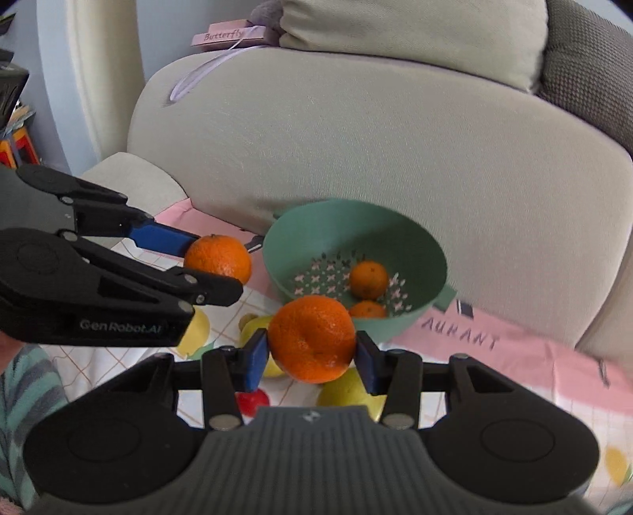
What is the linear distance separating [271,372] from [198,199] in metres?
0.38

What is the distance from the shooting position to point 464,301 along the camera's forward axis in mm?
370

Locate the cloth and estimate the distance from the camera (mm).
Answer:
[514, 369], 269 mm

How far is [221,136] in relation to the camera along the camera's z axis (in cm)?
43.1

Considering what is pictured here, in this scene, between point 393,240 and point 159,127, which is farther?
point 159,127

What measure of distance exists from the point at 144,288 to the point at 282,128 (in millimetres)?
353

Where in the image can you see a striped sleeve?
[23, 380]

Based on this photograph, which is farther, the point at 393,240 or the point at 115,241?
the point at 115,241

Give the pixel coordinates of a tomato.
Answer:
(253, 400)

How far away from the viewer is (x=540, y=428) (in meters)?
0.04

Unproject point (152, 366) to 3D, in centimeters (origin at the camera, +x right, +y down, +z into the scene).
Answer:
(-5.0, 3.2, 8.0)

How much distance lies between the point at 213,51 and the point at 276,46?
5.49 inches

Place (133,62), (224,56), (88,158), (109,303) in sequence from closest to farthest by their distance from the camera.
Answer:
(109,303) < (224,56) < (133,62) < (88,158)

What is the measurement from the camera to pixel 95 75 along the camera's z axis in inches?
45.19

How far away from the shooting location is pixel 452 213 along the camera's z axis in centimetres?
33.3

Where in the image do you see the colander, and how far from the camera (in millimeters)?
(285, 238), 348 millimeters

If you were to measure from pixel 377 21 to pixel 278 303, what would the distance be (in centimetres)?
39.9

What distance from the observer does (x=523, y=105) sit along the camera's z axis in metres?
0.27

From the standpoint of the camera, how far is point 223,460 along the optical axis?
0.04 m

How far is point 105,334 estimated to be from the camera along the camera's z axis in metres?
0.08

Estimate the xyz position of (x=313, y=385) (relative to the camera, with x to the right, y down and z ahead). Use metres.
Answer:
(0.001, 0.115, 0.269)
